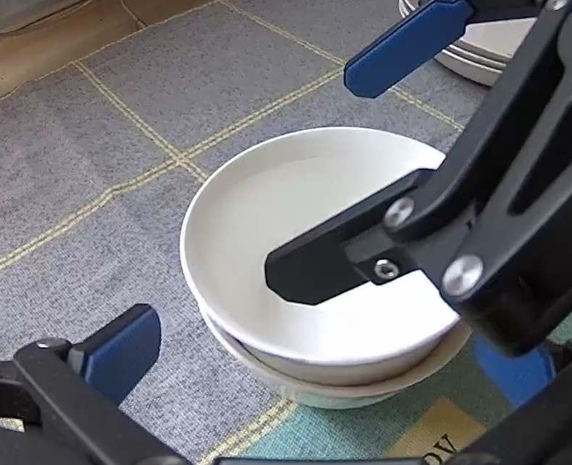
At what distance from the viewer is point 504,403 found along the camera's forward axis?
0.212 m

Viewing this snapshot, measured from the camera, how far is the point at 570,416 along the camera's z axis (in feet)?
0.241

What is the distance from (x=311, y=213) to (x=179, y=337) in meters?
0.084

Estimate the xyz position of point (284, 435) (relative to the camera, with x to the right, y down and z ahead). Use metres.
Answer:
(-0.001, 0.082, 0.207)

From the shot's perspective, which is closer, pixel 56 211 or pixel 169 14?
pixel 56 211

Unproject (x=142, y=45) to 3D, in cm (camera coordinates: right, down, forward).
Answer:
(-11.8, -14.8, 40.6)

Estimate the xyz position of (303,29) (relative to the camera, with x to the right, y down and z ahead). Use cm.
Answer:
(1.3, -16.5, 41.8)

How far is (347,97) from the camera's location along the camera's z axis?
1.168 ft

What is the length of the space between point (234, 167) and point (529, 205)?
13.9 centimetres

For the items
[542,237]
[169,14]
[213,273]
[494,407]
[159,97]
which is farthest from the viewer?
[169,14]

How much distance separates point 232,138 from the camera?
33.1 cm

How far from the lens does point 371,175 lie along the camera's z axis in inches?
8.17

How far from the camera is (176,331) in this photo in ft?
0.785

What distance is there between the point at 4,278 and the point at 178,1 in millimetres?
320

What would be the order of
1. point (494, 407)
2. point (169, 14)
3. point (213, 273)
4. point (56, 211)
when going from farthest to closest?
point (169, 14)
point (56, 211)
point (494, 407)
point (213, 273)

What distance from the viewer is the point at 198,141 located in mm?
327

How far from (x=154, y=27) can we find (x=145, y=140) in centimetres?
15.3

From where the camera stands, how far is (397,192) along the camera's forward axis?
10.6 centimetres

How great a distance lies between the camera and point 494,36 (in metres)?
0.403

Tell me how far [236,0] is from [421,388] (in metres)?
0.379

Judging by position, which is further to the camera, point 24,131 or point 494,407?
point 24,131

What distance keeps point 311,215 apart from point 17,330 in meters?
0.154
